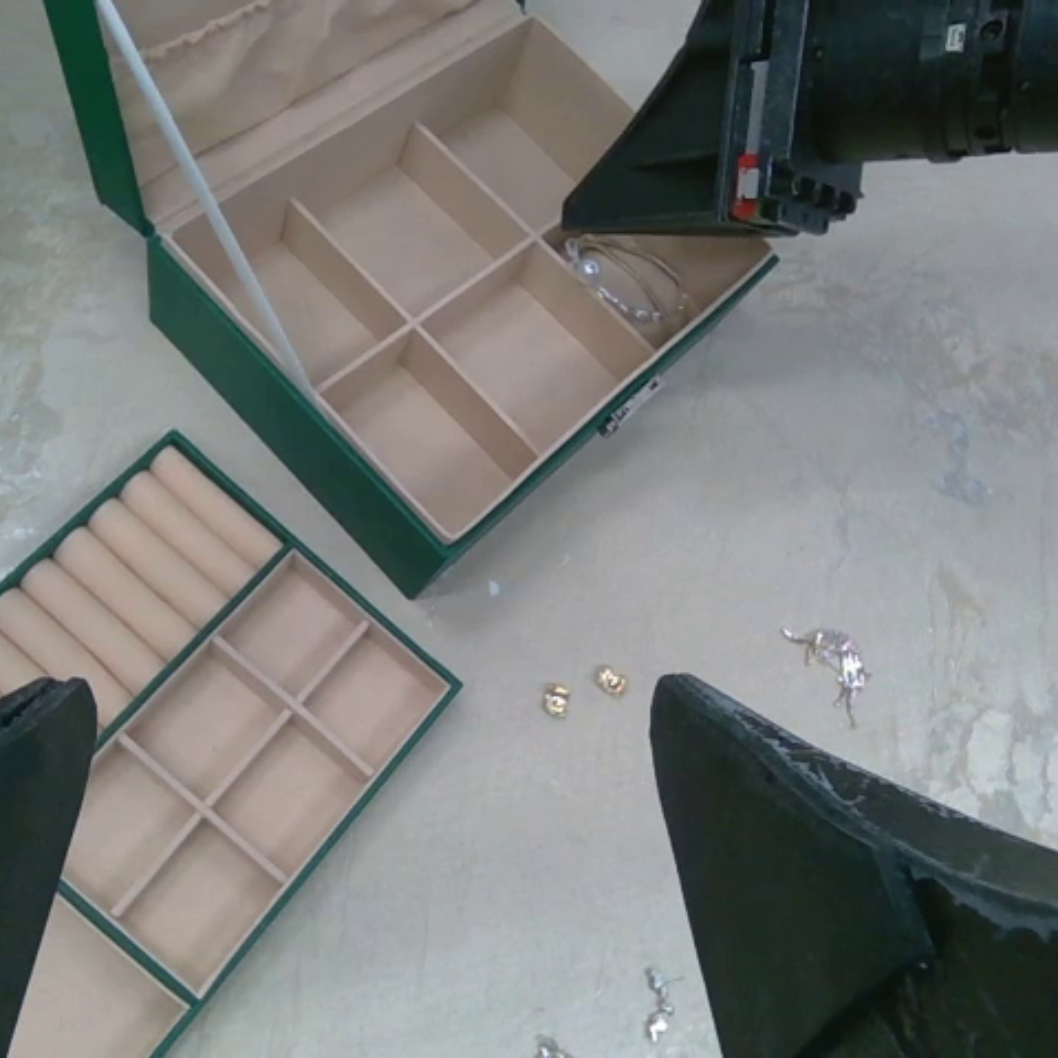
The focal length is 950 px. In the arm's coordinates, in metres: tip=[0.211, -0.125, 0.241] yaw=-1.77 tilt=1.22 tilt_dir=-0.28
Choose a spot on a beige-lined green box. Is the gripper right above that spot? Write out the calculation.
Beige-lined green box: at (318, 474)
Where the gripper would land: (260, 823)
Offset right in the picture ≈ 0.013 m
Offset up in the picture ≈ 0.136 m
Picture right, in the arm's axes = (cos(yaw), sin(yaw)) = (cos(-1.77), sin(-1.77)) = (-0.198, -0.980)
Picture up, in the arm's axes = (-sin(yaw), cos(yaw)) = (0.980, -0.198)
Move = offset right × picture right + offset up × picture up = 0.013 × (-0.198, -0.980) + 0.136 × (0.980, -0.198) = (0.131, -0.040) m
Goal = tip + move = (0.211, -0.125) + (0.131, -0.040) = (0.342, -0.165) m
Length of the move = √(0.131² + (-0.040)²) = 0.137 m
Lined up (within 0.02 m)? 0.137 ≥ 0.02, so no
